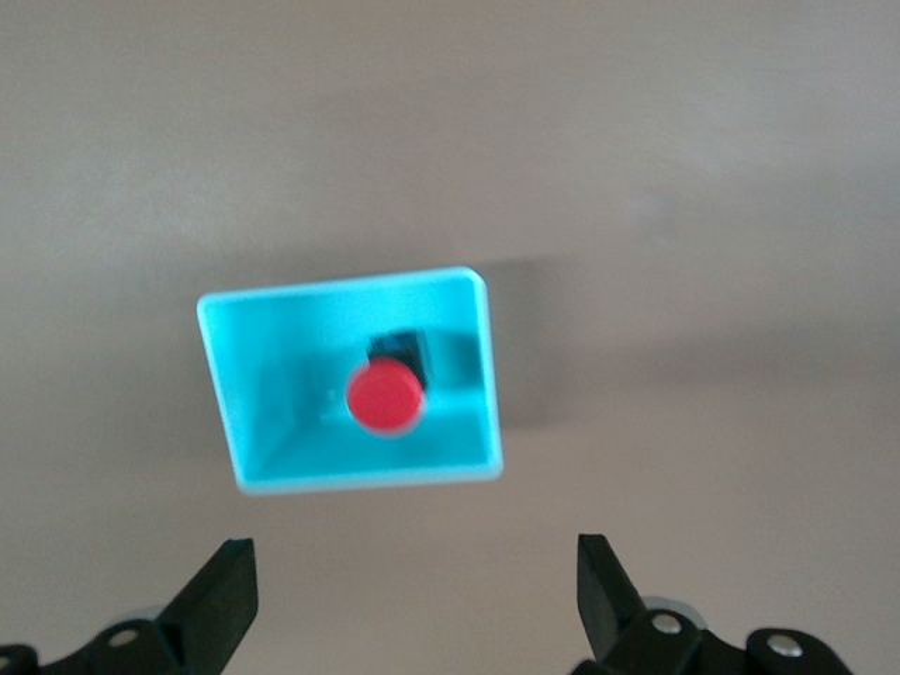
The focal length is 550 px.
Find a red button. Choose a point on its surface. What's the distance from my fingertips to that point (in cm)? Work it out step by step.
Where the fingertips would meet: at (420, 549), depth ≈ 16.4 cm
Red button: at (386, 397), depth ≈ 28.2 cm
Forward = object depth - fingertip depth = 28.2 - 16.4 = 11.8 cm
Right of the fingertips ≈ -2.5 cm
Down from the fingertips ≈ -3.5 cm
Total distance = √(forward² + right² + down²) = √(11.8² + (-2.5)² + (-3.5)²) = 12.6 cm
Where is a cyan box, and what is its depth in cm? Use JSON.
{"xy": [286, 348], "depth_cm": 34.8}
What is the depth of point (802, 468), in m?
0.354
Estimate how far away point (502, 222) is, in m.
0.323
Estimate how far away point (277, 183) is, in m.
0.323
